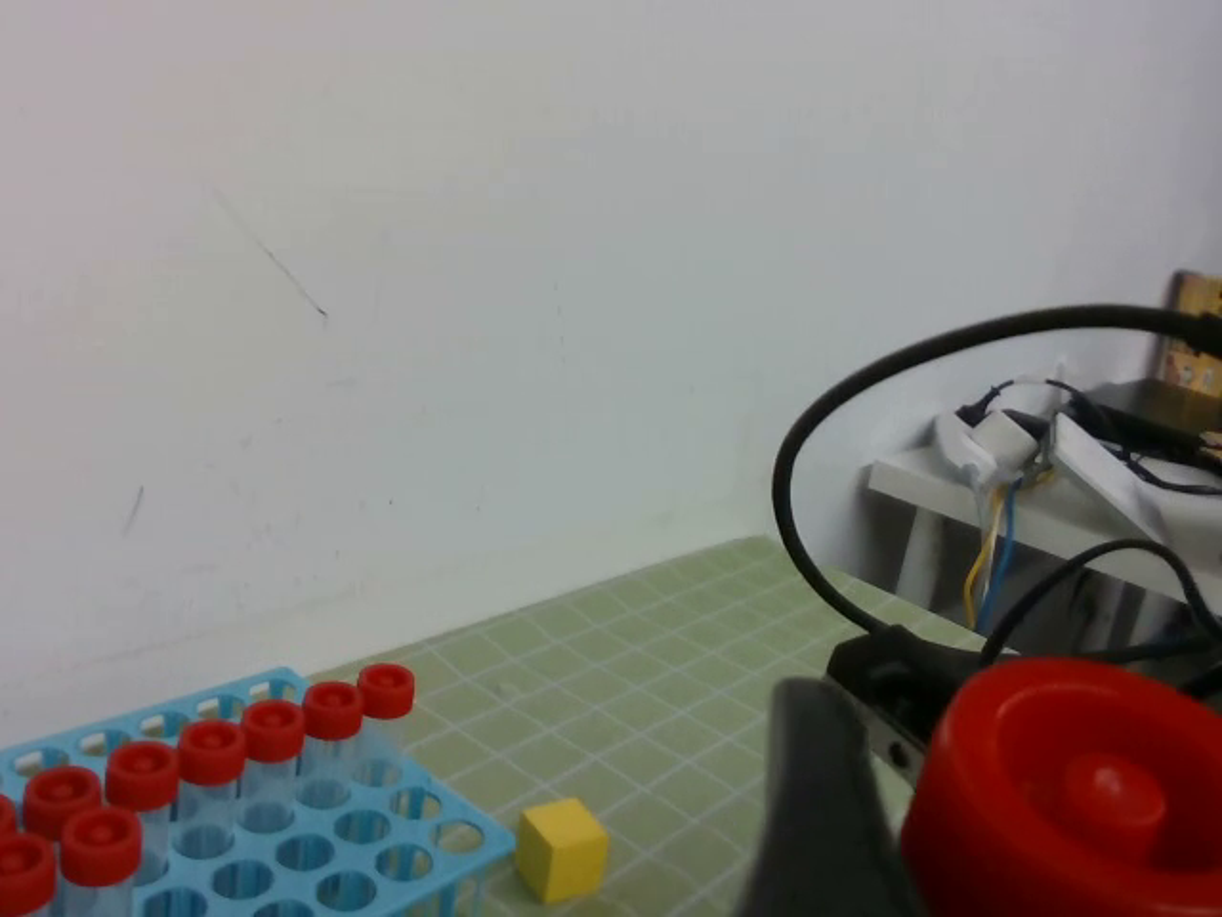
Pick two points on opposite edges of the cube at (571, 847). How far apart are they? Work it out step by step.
Actual size ≈ 4.3 cm
Endpoints: (515, 862), (608, 839)
Size in the image = sqrt((608 - 515)^2 + (862 - 839)^2) = 96 px
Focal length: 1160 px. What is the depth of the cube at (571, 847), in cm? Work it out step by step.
Depth = focal length * actual size / size in the image = 1160 * 4.3 / 96 = 52.0 cm
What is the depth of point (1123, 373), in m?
1.510
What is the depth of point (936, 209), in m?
1.025
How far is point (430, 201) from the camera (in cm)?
63.0
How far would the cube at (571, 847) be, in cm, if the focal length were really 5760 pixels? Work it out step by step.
Depth = focal length * actual size / size in the image = 5760 * 4.3 / 96 = 258.0 cm
